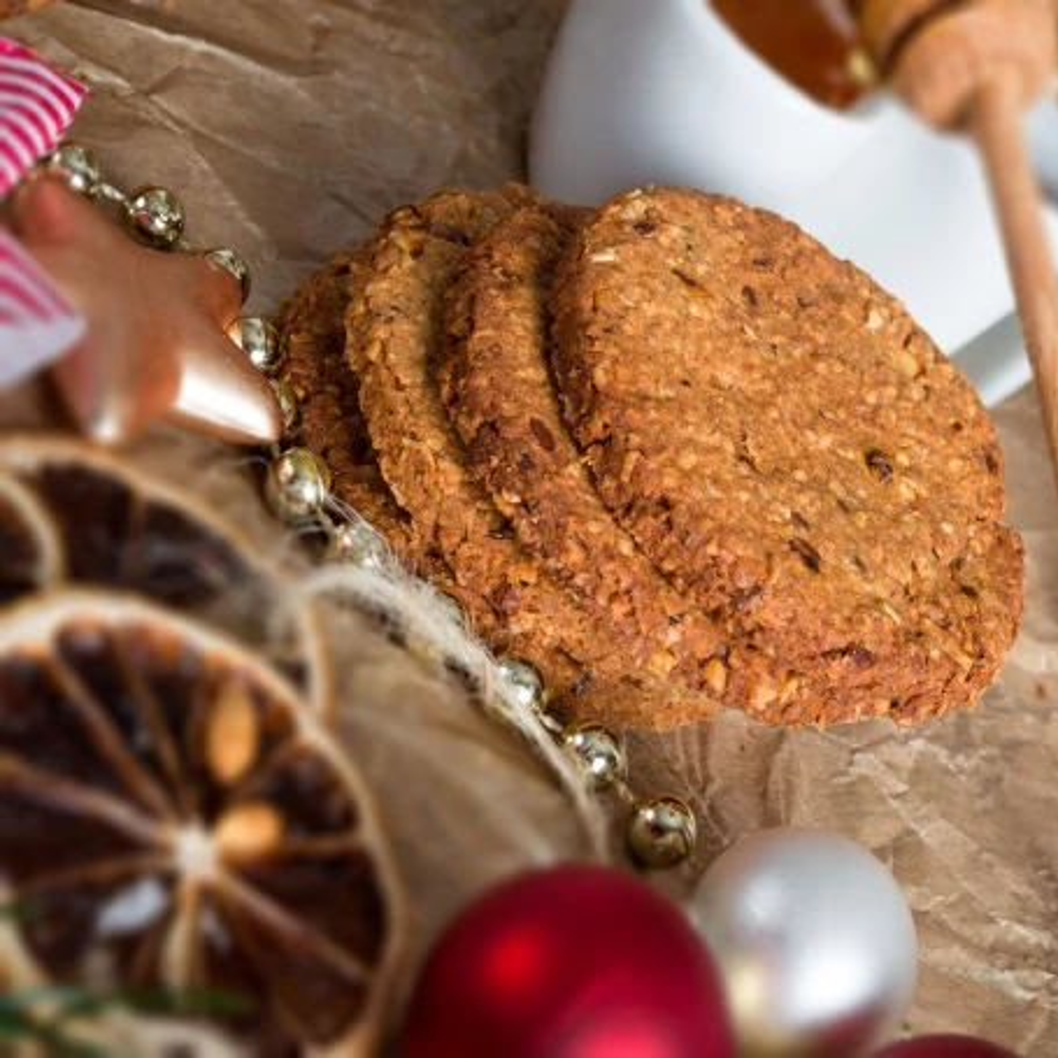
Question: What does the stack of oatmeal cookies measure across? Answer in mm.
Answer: 62 millimetres

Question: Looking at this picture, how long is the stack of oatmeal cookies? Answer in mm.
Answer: 91 millimetres

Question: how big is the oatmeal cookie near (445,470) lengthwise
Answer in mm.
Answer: 60 millimetres

